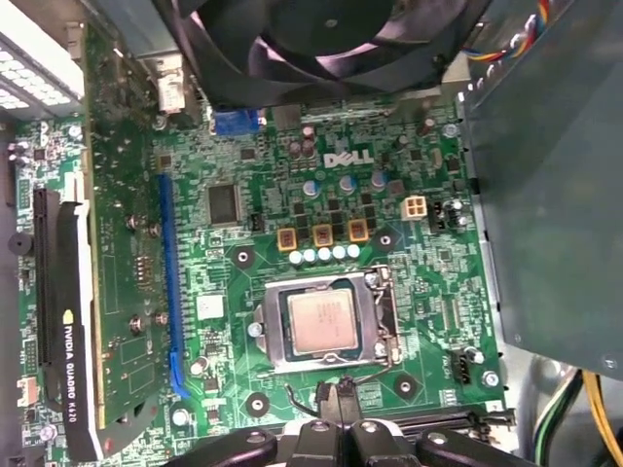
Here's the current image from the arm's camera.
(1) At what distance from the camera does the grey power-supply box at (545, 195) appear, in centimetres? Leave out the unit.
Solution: 15.8
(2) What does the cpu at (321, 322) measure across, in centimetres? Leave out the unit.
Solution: 3.3
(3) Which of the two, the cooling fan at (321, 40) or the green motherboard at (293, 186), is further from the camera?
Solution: green motherboard
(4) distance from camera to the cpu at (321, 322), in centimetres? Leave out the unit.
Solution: 19.3
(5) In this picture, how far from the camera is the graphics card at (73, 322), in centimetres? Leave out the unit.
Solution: 13.0
